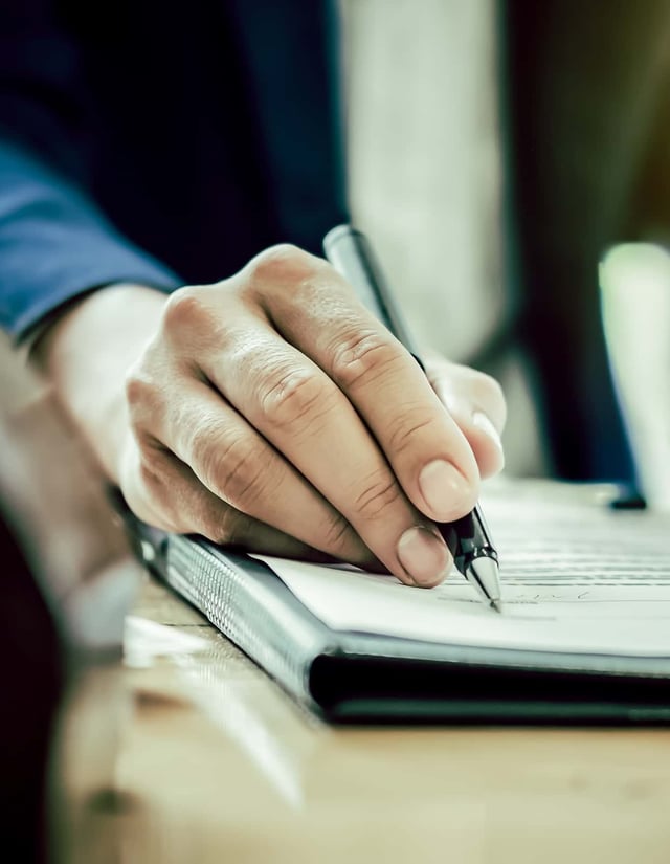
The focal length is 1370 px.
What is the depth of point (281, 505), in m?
0.345
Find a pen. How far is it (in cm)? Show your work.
Position in the image: (386, 310)
Edge pixels: (342, 225), (499, 608)
Span in the image = √((499 − 342)² + (608 − 225)²) = 414 px
Actual span ≈ 12.0 cm
Distance from the camera = focal length × actual span ÷ span in the image = 1370 × 12.0 ÷ 414 = 39.7 cm
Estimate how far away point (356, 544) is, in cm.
34.8
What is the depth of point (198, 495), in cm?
36.6
